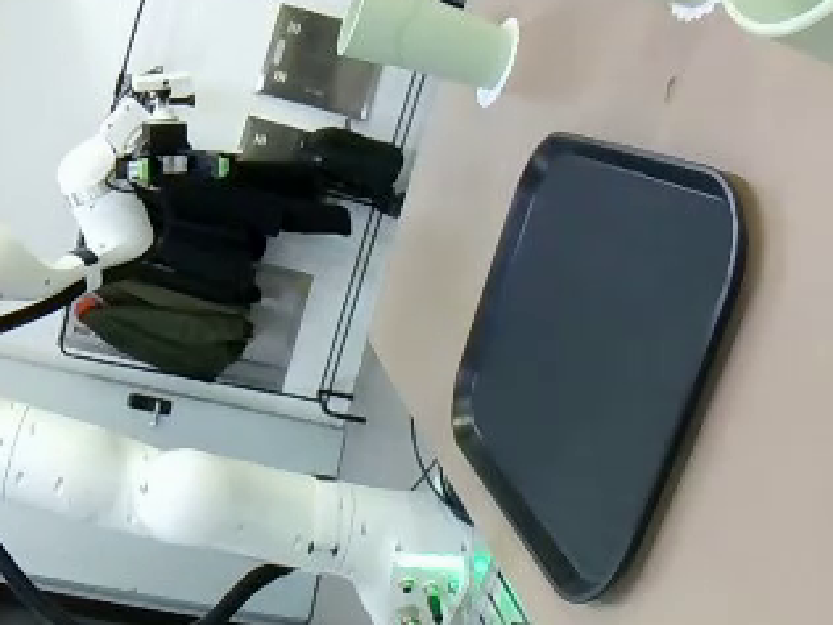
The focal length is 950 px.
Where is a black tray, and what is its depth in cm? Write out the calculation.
Pixel: (618, 267)
Edges: (529, 547), (655, 156)
Size in the image = √((655 − 529)² + (547 − 156)²) = 411 px
True size ≈ 26.5 cm
Depth = focal length × true size / size in the image = 950 × 26.5 / 411 = 61.3 cm
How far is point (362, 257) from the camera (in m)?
4.407
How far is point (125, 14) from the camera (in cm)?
374.1
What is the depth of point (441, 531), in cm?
108.4
